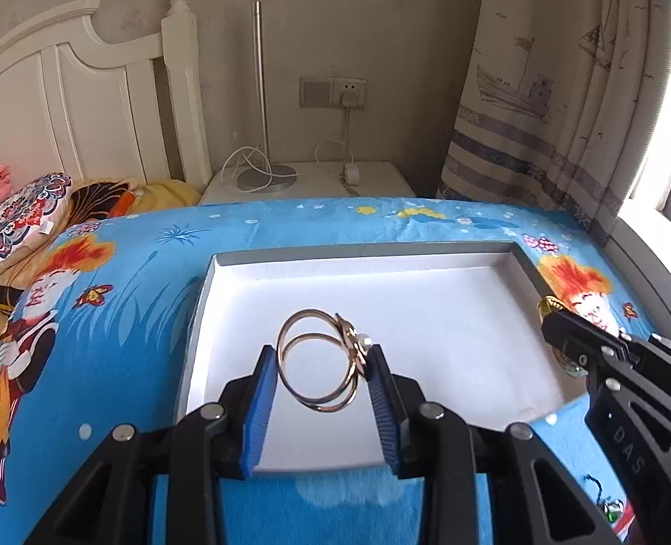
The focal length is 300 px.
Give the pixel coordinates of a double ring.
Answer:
(318,359)

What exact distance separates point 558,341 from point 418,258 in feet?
0.514

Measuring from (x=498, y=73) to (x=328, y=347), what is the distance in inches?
23.73

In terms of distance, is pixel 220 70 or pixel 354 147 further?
pixel 354 147

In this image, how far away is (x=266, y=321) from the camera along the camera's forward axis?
0.743 ft

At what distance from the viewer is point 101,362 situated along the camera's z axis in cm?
18.4

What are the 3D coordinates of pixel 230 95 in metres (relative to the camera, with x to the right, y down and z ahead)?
(-0.274, -0.473, 0.676)

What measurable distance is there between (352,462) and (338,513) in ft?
0.108

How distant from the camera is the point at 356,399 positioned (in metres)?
0.184

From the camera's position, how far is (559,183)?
1.452ft

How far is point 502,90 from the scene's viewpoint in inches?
17.80

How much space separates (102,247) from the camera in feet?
0.910

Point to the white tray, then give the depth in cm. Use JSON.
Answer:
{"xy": [447, 320], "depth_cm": 23.5}

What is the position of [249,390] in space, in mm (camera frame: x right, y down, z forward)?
(-26, 36, 84)

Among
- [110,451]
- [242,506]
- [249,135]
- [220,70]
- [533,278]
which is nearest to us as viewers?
[110,451]

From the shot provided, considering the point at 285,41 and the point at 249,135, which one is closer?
the point at 285,41

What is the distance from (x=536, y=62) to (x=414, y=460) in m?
0.677

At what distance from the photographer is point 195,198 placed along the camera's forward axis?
2.311 feet

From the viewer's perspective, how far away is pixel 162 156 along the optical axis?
2.353 ft
